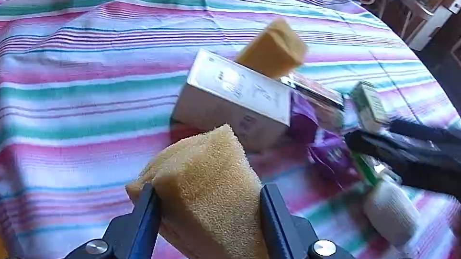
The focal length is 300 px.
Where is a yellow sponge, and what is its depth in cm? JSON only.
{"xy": [275, 52], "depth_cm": 29.0}
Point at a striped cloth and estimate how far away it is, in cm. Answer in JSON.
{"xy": [73, 59], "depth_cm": 27.4}
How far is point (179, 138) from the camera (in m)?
0.264
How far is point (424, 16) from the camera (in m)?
1.368
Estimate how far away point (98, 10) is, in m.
0.307
